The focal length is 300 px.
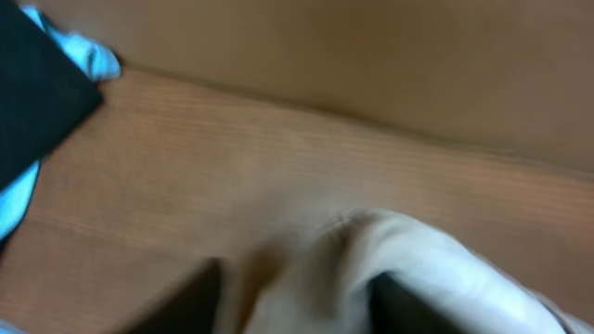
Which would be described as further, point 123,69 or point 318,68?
point 123,69

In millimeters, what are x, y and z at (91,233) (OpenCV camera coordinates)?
(-176, 56, 254)

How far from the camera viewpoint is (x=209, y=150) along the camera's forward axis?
29.0 cm

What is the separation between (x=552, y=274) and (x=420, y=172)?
153mm

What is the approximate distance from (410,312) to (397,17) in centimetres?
18.8

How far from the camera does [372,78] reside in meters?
0.253

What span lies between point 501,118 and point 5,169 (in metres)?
0.425

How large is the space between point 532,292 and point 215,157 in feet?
1.045

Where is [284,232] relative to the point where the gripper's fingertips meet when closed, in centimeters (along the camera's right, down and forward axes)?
(-1.2, 2.4, 17.5)

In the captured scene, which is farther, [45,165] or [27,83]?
[45,165]

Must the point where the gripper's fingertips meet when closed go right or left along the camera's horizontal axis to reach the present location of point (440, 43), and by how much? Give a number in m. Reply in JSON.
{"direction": "right", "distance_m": 0.099}

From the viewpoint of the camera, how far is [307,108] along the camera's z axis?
1.022ft

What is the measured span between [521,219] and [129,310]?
36.7cm

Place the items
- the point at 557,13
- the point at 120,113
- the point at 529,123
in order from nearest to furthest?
1. the point at 557,13
2. the point at 529,123
3. the point at 120,113

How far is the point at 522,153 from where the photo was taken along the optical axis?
313 mm

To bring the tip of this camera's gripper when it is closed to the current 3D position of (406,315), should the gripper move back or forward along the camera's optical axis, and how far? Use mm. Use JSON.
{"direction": "back", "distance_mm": 32}

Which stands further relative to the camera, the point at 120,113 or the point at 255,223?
the point at 120,113

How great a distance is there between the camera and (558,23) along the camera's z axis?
17.7 cm

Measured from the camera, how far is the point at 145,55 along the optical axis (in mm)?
290

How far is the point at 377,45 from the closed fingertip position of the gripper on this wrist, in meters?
0.185

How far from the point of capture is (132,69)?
1.024 ft

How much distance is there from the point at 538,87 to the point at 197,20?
0.267 m

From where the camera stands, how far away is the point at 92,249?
25.0 cm

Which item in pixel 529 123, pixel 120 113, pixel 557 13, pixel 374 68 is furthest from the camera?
pixel 120 113

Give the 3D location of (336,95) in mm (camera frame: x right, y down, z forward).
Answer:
(35, -69, 284)

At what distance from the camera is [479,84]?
9.29 inches

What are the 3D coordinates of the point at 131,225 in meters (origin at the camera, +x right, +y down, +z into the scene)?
(-0.145, 0.050, 0.259)
